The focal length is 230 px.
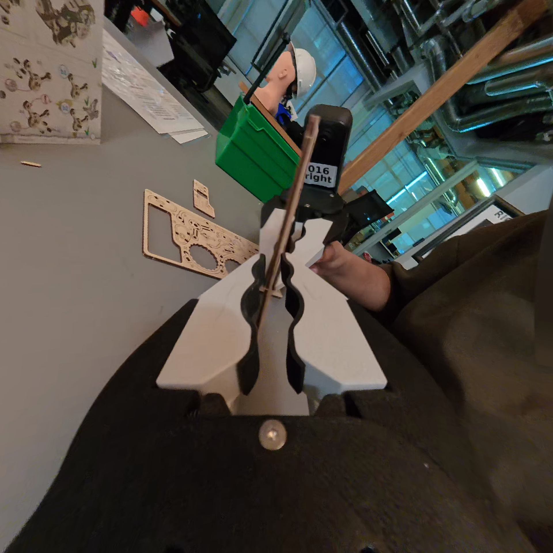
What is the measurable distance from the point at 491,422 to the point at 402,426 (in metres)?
0.220

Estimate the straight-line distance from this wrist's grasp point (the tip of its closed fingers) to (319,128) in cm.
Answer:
14.8

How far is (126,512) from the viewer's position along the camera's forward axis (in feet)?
0.131

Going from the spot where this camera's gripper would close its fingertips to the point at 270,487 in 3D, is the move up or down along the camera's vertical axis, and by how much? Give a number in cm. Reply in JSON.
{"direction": "down", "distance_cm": 5.3}

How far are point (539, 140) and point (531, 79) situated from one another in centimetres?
102.8

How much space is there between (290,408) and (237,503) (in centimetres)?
16.6

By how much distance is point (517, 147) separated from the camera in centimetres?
277.1

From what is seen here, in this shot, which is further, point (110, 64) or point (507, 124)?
point (507, 124)

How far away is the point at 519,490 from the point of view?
16.9 cm

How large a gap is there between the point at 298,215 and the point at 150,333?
0.184 meters

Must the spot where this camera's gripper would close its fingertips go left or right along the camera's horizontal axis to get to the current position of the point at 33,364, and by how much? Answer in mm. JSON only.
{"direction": "left", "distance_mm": 104}

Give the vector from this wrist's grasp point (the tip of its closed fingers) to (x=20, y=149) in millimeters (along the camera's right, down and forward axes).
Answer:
(-173, -72, 4)

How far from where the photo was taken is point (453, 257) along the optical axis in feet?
1.198

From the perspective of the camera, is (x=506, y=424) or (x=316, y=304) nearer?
(x=316, y=304)

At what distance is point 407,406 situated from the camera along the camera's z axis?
59mm

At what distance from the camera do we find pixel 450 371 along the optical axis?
0.231 meters

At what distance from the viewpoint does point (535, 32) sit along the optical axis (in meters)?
2.111

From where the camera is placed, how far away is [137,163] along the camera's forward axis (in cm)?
24.5

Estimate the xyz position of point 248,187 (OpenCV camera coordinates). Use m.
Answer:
(-0.055, -0.177, 0.460)

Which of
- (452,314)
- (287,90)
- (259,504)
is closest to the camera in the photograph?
(259,504)

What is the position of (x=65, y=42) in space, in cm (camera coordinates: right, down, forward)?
(-14.5, -16.1, 15.9)

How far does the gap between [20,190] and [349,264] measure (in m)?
0.363

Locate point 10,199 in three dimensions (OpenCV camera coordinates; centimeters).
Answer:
(-15.2, -4.4, 13.2)

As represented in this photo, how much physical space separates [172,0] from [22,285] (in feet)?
12.548

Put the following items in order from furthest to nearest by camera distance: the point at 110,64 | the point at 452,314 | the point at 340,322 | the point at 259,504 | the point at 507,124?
1. the point at 507,124
2. the point at 110,64
3. the point at 452,314
4. the point at 340,322
5. the point at 259,504

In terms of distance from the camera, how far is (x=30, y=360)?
0.325 feet

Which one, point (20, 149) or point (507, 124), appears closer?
point (20, 149)
